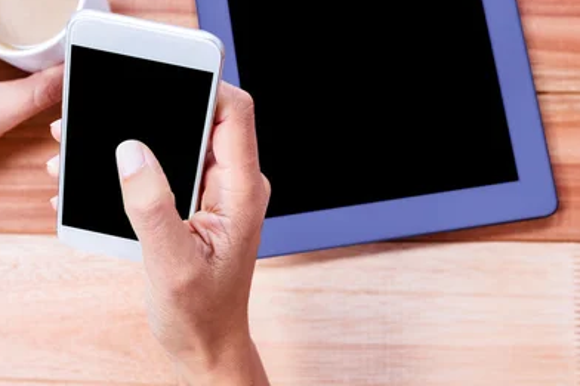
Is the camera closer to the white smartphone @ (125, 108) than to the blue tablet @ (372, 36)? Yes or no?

yes

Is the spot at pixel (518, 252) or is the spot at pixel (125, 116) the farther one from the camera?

the spot at pixel (518, 252)

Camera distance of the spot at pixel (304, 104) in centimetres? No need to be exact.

62cm

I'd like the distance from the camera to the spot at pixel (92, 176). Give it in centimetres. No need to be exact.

55cm

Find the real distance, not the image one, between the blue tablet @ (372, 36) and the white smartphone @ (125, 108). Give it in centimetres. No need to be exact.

17cm

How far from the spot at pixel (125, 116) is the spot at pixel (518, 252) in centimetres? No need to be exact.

25cm

